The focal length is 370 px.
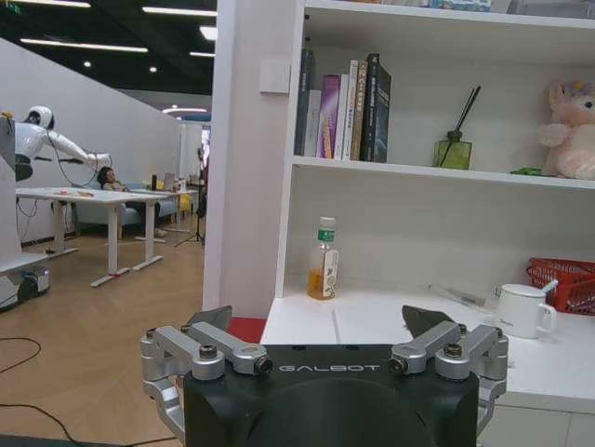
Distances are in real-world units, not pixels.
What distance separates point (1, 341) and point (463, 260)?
8.049 feet

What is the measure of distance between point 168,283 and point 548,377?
3133 millimetres

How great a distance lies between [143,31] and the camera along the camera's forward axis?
199.34 inches

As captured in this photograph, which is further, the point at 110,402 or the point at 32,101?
the point at 32,101

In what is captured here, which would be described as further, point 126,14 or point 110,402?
point 126,14

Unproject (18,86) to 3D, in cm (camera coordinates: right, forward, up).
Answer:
(-295.4, 381.0, 151.2)

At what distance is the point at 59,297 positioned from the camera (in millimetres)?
2760

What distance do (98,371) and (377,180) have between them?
1.733 metres

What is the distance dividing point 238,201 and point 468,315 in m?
0.702

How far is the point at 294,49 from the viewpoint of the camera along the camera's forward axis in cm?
78.9

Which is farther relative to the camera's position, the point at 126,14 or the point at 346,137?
the point at 126,14

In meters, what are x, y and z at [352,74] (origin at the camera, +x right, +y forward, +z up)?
(0.126, 0.852, 0.362)

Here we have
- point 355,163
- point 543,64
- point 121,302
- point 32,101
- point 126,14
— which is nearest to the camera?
point 355,163

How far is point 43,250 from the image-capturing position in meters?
3.988

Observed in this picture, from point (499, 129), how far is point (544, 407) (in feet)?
2.547

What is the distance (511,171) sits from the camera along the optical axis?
1045mm

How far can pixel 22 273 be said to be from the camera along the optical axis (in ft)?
8.416

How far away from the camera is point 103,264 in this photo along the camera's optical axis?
375.9 cm

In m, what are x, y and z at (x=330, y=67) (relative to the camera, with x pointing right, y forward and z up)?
(0.089, 1.034, 0.460)

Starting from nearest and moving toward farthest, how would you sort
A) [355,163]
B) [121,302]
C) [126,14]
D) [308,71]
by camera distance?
[355,163]
[308,71]
[121,302]
[126,14]

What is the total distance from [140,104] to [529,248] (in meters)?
4.460

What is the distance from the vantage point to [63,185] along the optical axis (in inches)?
177.90

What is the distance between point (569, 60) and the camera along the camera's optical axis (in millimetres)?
978
